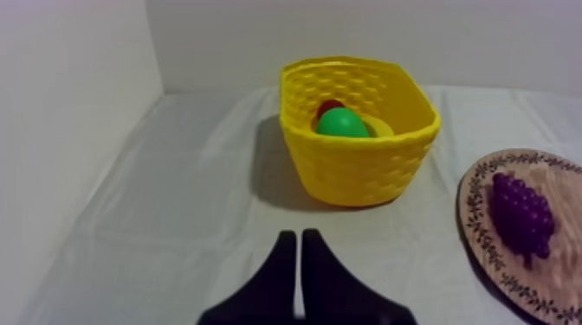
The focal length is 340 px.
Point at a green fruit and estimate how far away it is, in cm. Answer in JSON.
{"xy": [344, 124], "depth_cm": 46.2}
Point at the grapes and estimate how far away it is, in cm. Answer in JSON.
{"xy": [522, 212], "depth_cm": 33.1}
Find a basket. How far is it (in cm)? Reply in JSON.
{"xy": [359, 168], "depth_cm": 36.6}
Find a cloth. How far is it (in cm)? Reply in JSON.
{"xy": [173, 199], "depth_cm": 46.0}
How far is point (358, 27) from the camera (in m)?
0.64
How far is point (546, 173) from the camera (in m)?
0.42
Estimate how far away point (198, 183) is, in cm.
48.0
